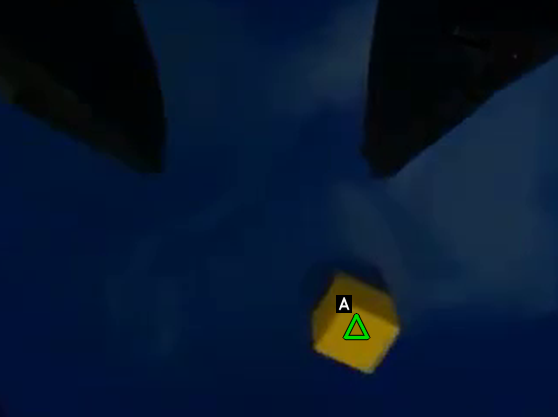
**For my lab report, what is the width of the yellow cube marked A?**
roughly 1.7 inches

